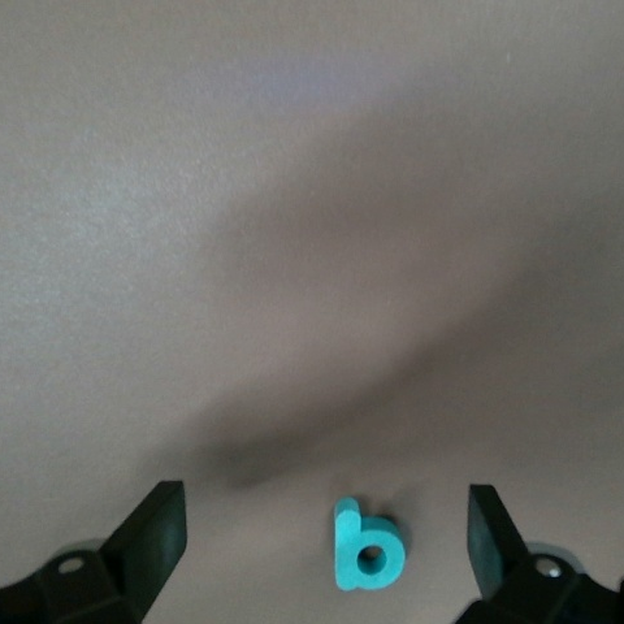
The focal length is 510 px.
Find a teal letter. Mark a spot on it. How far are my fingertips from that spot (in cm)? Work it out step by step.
Where the fingertips would meet: at (331, 497), depth ~ 16.4 cm
Teal letter: at (356, 533), depth ~ 17.0 cm
Ahead = object depth - fingertip depth = 17.0 - 16.4 = 0.6 cm
Right of the fingertips ~ 0.8 cm
Down from the fingertips ~ 1.5 cm
Distance = sqrt(ahead**2 + right**2 + down**2) = sqrt(0.6**2 + 0.8**2 + 1.5**2) = 1.8 cm
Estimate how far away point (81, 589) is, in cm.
9.9
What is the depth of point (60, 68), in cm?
14.3
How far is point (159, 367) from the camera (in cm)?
16.3
